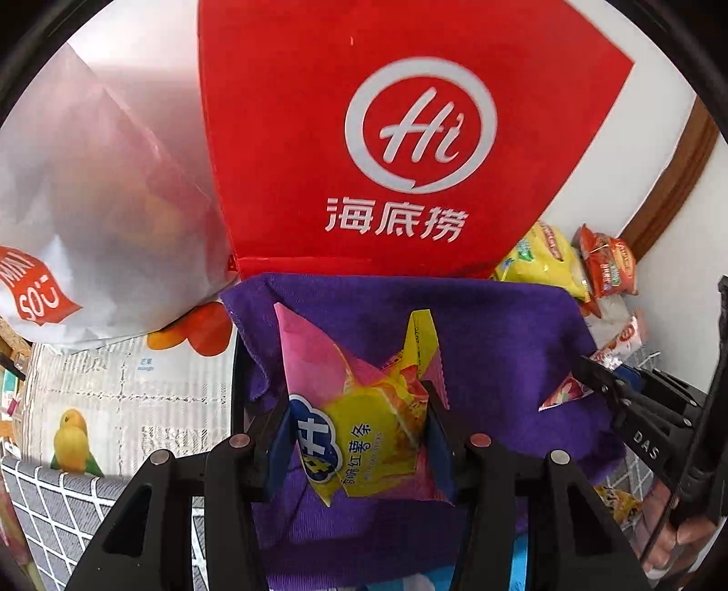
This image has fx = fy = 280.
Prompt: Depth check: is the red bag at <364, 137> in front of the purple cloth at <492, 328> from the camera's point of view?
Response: Yep

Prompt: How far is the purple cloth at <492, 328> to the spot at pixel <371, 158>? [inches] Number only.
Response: 7.2

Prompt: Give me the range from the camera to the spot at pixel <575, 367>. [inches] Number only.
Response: 6.2

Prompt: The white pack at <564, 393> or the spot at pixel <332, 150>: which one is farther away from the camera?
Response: white pack at <564, 393>

